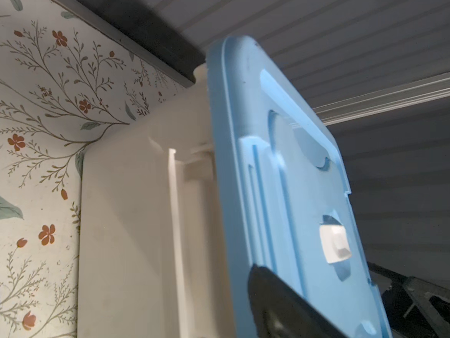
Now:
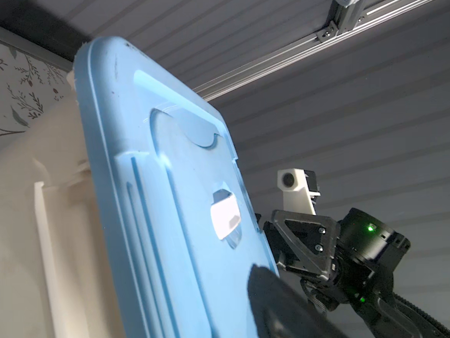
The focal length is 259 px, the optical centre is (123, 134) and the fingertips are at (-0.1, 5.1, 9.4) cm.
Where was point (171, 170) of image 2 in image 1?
[285, 172]
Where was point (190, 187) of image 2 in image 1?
[301, 197]
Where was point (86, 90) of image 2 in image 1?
[218, 78]
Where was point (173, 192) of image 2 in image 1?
[284, 193]
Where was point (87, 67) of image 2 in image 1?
[220, 58]
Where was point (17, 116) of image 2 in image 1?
[129, 110]
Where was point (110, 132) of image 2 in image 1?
[237, 116]
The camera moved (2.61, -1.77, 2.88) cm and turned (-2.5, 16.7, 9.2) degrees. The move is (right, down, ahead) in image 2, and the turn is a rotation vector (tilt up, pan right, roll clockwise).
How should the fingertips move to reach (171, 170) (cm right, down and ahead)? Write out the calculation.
Match in image 1: (285, 172)
Lens distortion: small
Corrected for the turn = (285, 172) rotated by (2.5, -16.7, -9.2) degrees = (196, 139)
Disparity in y = 139 - 170 = -31 px
Pixels from centre = 139 - 134 = 5 px
Depth = (focal length × move down - pixels from centre × move ahead) / disparity = (259 × (-1.77) - 5 × 2.88) / (-31) = (-458.43 - 14.4) / (-31) = -472.83 / (-31) = 15.3 cm
Right of the camera = (x - centre x) × depth / focal length = (171 - 123) × 15.3 / 259 = 2.8 cm
Down from the camera = (y - centre y) × depth / focal length = (170 - 134) × 15.3 / 259 = 2.1 cm
Offset = (right, down, depth) - fingertips = (2.8, 2.1, 15.3) - (-0.1, 5.1, 9.4) = (2.9, -3.0, 5.9) cm
Between the fingers? no
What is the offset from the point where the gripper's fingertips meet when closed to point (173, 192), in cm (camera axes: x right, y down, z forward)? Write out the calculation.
Match in image 1: (284, 193)
Lens distortion: small
Corrected for the turn = (284, 193) rotated by (2.5, -16.7, -9.2) degrees = (198, 157)
Disparity in y = 157 - 192 = -35 px
Pixels from centre = 157 - 134 = 23 px
Depth = (focal length × move down - pixels from centre × move ahead) / disparity = (259 × (-1.77) - 23 × 2.88) / (-35) = (-458.43 - 66.24) / (-35) = -524.67 / (-35) = 15.0 cm
Right of the camera ≈ 2.9 cm
Down from the camera ≈ 3.1 cm
Offset = (right, down, depth) - fingertips = (2.9, 3.1, 15.0) - (-0.1, 5.1, 9.4) = (3.0, -2.0, 5.6) cm
Between the fingers? no
